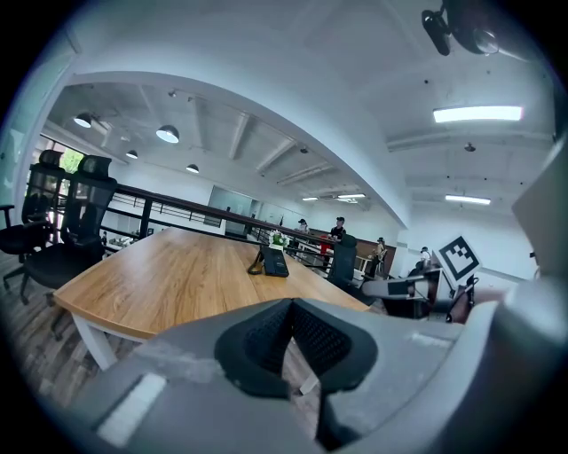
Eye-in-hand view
What depth does the camera see pixel <272, 148> at in cm? A rough figure will do.

444 cm

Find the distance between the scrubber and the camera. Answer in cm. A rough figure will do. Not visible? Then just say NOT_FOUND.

NOT_FOUND

At which pixel can you see the telephone, and how far away, in cm? Not visible? Then just say NOT_FOUND.

<273, 262>, 72 cm

